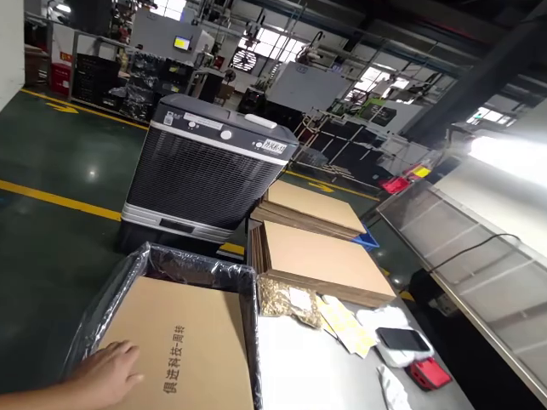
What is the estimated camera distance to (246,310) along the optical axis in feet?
2.594

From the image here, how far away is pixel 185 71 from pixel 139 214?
2.865 meters

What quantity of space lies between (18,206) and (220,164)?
1.528m

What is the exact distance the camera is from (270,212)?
1.278 metres

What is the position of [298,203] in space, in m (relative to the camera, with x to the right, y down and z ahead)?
(0.133, -0.011, 1.598)

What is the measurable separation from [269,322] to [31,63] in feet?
19.613

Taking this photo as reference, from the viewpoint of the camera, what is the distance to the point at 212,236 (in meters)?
1.395

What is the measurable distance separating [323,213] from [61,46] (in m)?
4.404

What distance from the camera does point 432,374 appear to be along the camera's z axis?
3.118 ft

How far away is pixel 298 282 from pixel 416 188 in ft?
3.200

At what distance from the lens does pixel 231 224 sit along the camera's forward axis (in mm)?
1330

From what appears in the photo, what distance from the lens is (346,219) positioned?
1.491 metres

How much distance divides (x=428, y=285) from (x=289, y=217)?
77.7 cm

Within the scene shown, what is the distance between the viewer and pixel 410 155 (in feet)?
18.025

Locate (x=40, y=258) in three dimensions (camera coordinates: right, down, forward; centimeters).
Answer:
(-134.4, 42.0, 130.5)

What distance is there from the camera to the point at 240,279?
2.778 ft

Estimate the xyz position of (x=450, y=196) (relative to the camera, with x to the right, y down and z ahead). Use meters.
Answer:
(0.782, -0.059, 1.402)

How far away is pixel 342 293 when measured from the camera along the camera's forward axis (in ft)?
3.501
